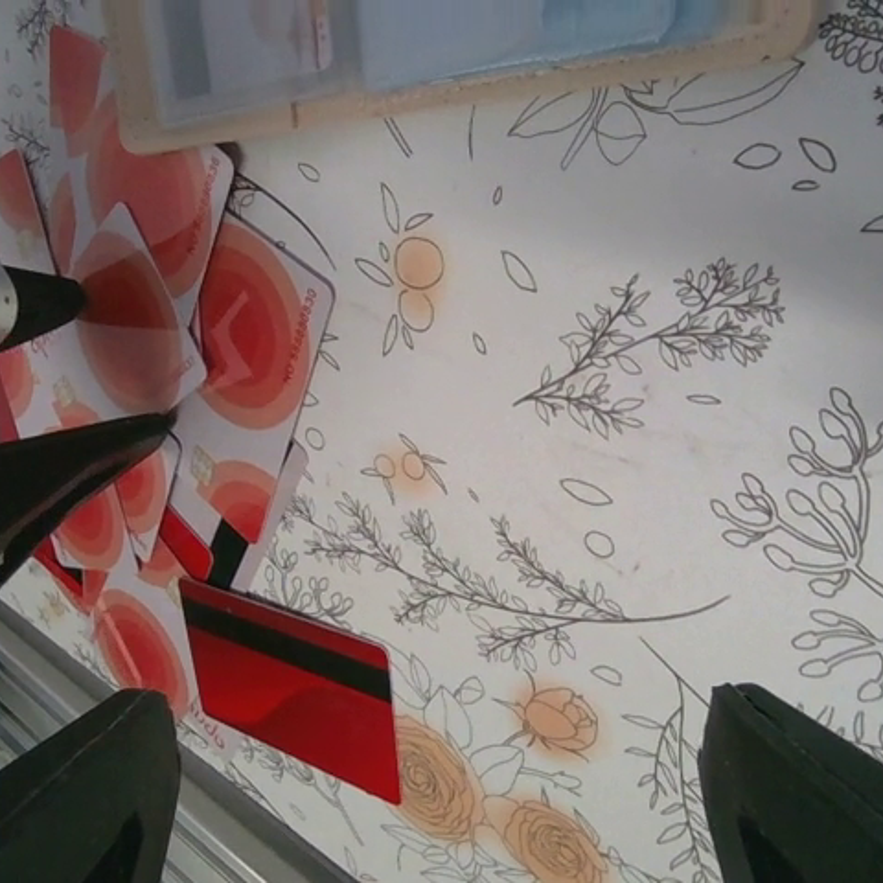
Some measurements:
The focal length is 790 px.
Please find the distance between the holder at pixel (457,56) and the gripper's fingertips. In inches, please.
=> roughly 4.3 in
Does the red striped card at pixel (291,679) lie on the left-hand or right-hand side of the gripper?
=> left
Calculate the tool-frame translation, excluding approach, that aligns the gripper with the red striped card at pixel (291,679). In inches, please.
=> 1.9 in left and 3.7 in down
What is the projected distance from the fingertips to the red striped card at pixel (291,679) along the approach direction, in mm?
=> roughly 113 mm
